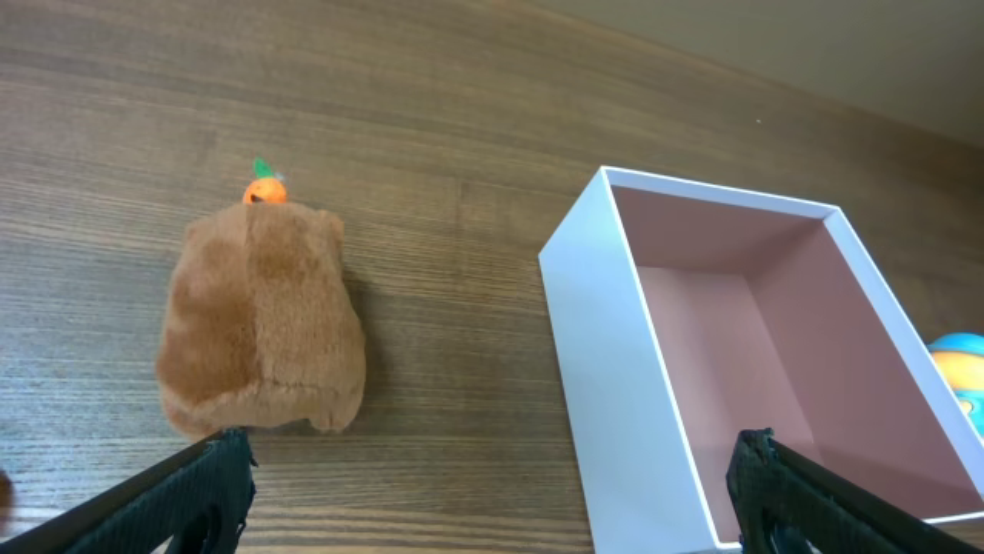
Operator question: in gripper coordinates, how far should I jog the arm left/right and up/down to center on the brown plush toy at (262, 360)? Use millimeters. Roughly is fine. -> left: 83 millimetres, down: 35 millimetres
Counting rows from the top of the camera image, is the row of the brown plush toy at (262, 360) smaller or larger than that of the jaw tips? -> smaller
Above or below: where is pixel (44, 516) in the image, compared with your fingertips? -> below
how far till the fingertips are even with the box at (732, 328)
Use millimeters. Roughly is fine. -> 246 millimetres
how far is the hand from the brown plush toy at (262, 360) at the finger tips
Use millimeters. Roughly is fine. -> 120 millimetres
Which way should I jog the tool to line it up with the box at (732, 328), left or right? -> right
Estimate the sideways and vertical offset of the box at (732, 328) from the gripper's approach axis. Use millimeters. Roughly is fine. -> right: 179 millimetres, down: 125 millimetres
